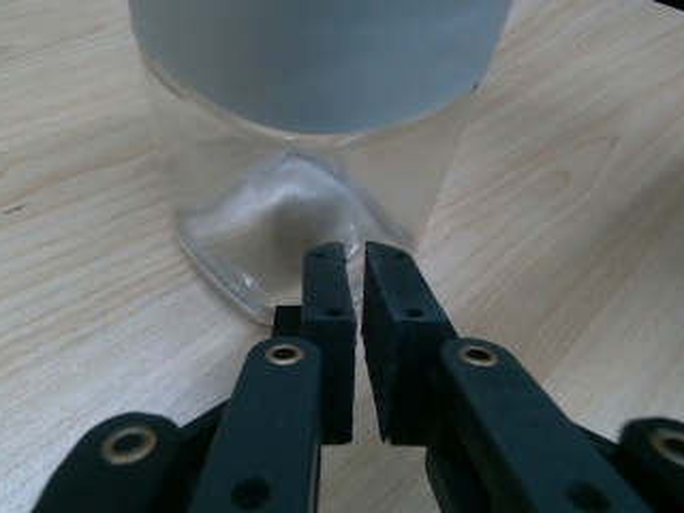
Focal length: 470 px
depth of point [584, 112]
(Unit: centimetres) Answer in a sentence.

The range from the camera to point [584, 112] is 35 centimetres.

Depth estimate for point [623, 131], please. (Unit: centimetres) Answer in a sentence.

The range from the camera to point [623, 131] is 34 centimetres.

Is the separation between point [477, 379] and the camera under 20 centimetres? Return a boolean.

true

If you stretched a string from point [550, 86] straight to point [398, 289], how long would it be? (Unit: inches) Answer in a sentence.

The vector from point [550, 86] to point [398, 289] has a length of 13 inches.

